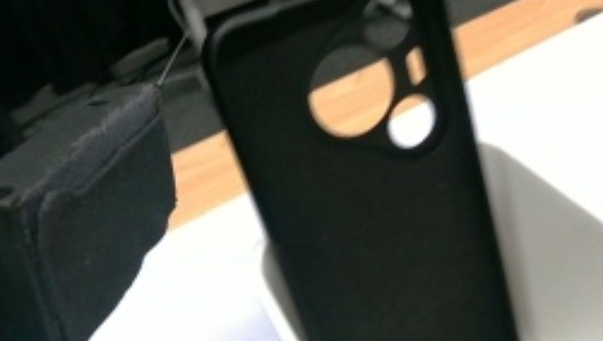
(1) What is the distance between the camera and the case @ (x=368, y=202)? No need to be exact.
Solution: 17 centimeters.
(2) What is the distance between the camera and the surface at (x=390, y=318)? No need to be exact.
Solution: 19 centimeters.
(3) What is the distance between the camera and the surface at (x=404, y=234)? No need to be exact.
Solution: 18 centimeters.
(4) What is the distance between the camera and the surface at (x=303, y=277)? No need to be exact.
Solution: 17 centimeters.
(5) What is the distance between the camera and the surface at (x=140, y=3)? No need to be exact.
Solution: 185 centimeters.
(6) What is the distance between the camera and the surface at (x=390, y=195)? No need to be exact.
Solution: 17 centimeters.
